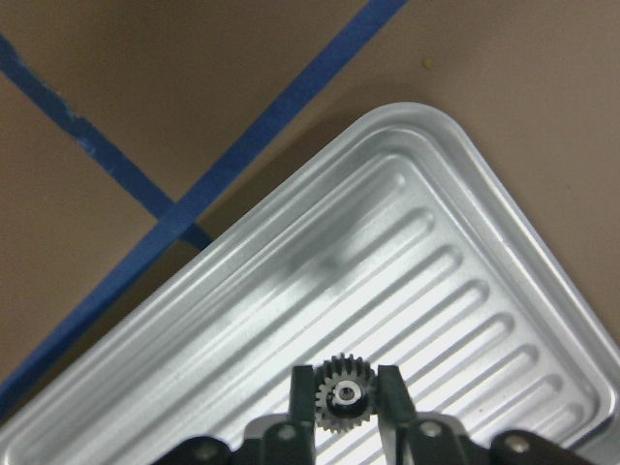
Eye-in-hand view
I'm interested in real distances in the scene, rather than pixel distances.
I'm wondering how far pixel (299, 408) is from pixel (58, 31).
They're about 156 mm apart.
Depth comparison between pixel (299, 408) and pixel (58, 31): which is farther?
It's pixel (58, 31).
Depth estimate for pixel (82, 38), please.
It's 164 mm away.
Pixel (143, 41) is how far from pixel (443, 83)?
They're about 113 mm apart.
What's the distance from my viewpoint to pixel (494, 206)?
It's roughly 183 mm from the lens.
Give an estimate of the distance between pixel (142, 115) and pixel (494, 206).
That's roughly 143 mm.
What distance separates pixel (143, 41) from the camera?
Depth: 165 mm.
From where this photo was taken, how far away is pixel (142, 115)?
Roughly 171 mm from the viewpoint.
